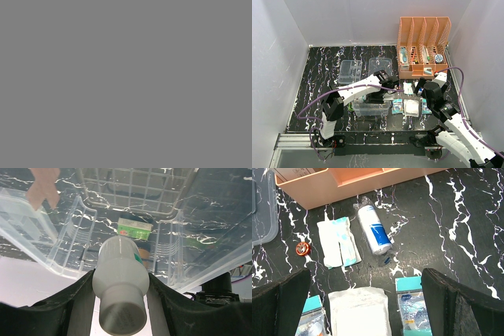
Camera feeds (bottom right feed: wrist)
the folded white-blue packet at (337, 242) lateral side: Left
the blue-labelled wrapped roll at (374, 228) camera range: 30.6 centimetres
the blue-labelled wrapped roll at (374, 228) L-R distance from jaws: Right: 0.8 centimetres
